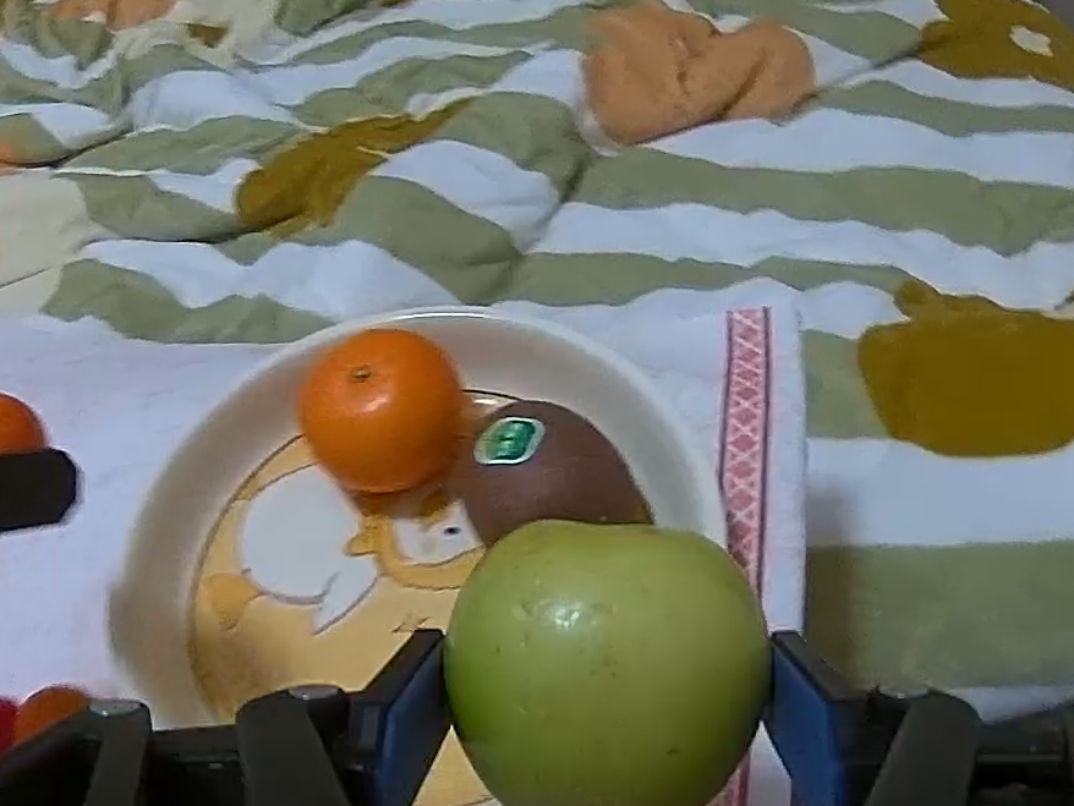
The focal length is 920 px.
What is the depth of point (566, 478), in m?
0.273
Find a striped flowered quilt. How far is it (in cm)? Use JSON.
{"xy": [370, 108], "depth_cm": 82.9}
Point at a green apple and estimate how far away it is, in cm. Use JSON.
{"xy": [607, 654], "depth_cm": 11.5}
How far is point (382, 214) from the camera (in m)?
0.649
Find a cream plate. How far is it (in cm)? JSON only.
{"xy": [255, 584], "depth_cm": 30.0}
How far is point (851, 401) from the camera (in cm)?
49.3
